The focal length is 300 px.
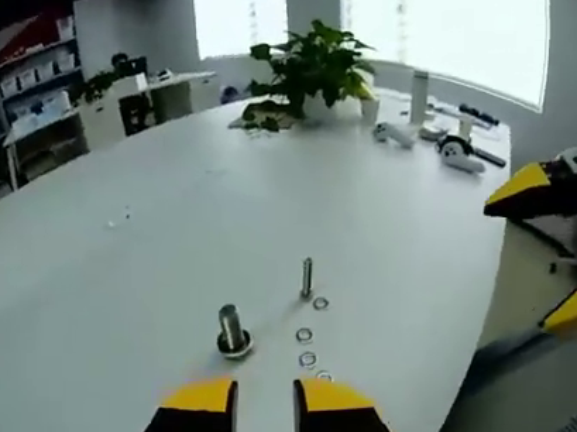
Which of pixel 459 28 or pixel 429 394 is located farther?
pixel 459 28

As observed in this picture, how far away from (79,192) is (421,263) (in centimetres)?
78.1

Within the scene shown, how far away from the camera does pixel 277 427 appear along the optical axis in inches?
8.70

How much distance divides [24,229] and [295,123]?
889 mm

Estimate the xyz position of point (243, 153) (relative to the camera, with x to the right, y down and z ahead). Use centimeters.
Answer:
(-11.7, -16.7, 77.1)

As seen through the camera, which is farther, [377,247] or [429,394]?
[377,247]

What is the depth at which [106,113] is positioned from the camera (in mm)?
2396

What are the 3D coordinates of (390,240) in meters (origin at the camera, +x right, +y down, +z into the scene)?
(0.162, 0.036, 0.455)

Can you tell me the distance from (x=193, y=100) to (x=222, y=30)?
1.219m

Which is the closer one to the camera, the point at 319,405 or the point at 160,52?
the point at 319,405

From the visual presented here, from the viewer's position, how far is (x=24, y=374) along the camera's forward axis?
222 mm

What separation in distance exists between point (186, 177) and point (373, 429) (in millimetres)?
665

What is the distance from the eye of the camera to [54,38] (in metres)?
3.031

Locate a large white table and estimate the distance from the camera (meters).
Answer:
(116, 273), 0.389 meters

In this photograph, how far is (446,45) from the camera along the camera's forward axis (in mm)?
1851

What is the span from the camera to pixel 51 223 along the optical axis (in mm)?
514

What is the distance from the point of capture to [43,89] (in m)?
3.261

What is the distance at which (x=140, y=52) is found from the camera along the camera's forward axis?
426.5 centimetres

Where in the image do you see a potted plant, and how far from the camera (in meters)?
(309, 67), 0.875 meters

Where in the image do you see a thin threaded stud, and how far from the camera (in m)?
(306, 278), 0.339 m
